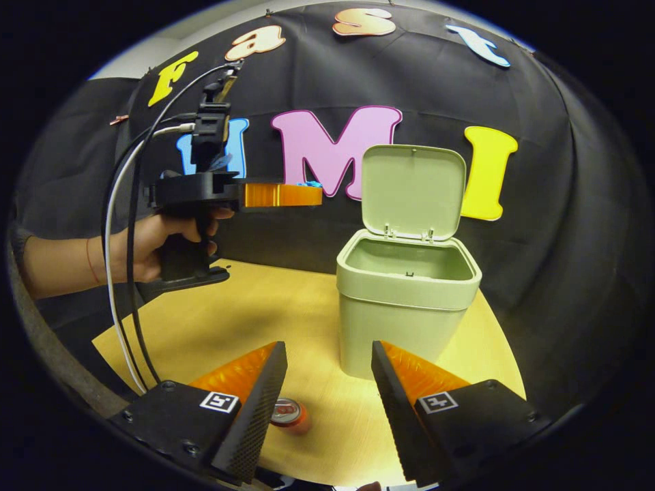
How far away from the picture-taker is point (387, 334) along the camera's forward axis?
28.4 centimetres

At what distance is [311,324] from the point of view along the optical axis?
0.533 metres

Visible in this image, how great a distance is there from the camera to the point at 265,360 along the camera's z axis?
113mm

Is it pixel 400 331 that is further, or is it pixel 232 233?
pixel 232 233

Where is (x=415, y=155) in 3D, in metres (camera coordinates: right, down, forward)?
(0.153, -0.180, 0.333)

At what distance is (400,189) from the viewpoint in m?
0.377

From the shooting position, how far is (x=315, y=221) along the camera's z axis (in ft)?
2.151

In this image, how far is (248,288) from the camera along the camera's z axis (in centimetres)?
70.5

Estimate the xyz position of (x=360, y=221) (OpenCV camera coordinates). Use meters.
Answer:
(0.094, -0.079, 0.615)

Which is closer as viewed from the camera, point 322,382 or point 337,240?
point 322,382

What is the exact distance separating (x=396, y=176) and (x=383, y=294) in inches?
9.64

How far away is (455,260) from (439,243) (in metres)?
0.052

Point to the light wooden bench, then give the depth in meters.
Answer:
[275, 321], 0.543 meters

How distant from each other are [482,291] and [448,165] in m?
0.579

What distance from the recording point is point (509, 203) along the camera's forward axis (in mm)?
451

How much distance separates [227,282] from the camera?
28.99 inches

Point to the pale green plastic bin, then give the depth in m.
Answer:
(406,299), 0.252 m

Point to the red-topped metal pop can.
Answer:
(288, 414)

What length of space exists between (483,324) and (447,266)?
0.307 meters
